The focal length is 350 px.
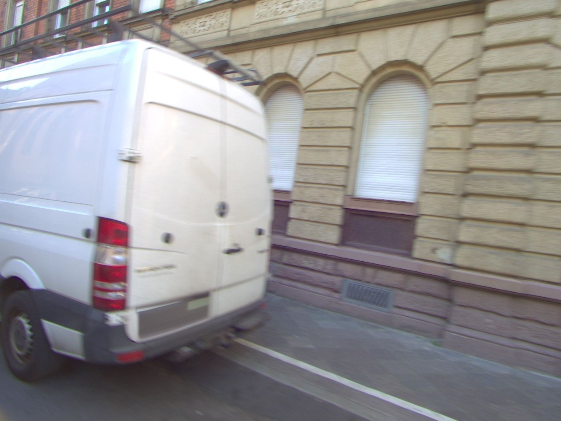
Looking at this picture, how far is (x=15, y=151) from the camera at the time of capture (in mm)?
2875

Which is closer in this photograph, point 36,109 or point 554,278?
point 36,109

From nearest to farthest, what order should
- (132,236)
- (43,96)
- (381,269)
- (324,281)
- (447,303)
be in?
(132,236) → (43,96) → (447,303) → (381,269) → (324,281)

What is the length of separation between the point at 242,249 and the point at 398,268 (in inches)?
108

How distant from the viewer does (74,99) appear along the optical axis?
8.35ft

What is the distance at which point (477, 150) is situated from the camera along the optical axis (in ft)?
14.6

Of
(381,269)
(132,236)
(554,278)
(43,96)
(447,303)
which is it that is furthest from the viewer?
(381,269)

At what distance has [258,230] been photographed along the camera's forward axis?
133 inches

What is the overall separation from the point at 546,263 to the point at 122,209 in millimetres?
4573

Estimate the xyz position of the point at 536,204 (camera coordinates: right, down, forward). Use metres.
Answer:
(3.09, -0.07, 4.14)

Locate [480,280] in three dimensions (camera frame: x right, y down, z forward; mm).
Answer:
(2473, 835, 4243)

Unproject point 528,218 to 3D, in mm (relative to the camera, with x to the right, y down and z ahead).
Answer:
(2951, 89, 4093)

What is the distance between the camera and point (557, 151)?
13.5 feet

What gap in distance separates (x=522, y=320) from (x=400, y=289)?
1.47 meters

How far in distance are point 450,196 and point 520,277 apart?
128 centimetres

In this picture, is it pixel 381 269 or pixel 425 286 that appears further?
pixel 381 269

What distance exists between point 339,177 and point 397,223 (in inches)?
44.7

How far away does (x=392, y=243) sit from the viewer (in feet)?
17.4

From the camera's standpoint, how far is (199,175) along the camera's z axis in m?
2.71

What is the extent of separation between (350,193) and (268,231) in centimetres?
244

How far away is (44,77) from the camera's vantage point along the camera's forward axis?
9.33 feet

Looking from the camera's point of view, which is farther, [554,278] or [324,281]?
[324,281]

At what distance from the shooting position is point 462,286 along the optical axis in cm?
439
